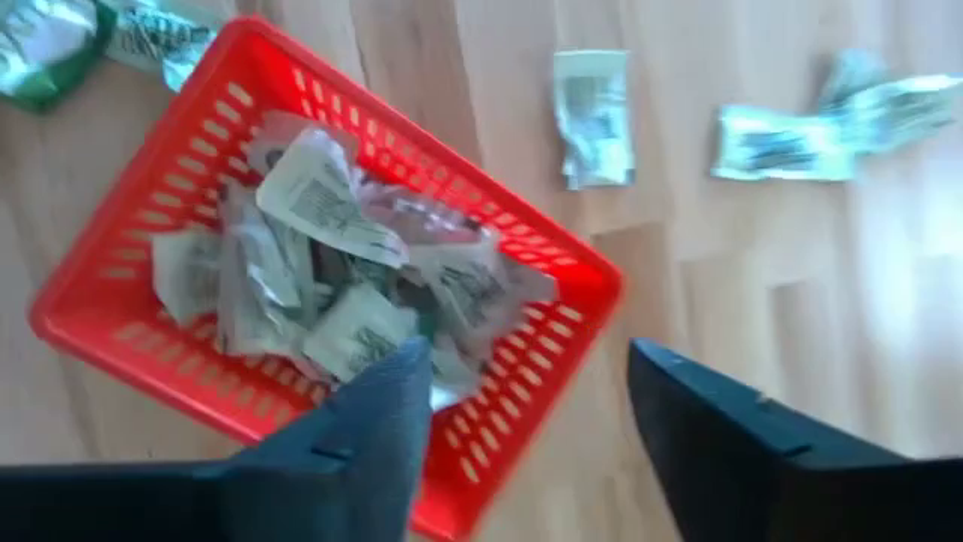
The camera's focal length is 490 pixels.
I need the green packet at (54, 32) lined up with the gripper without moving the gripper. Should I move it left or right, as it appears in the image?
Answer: right
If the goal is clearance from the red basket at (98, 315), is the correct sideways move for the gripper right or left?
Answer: right
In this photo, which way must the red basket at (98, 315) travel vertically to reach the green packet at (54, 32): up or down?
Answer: up
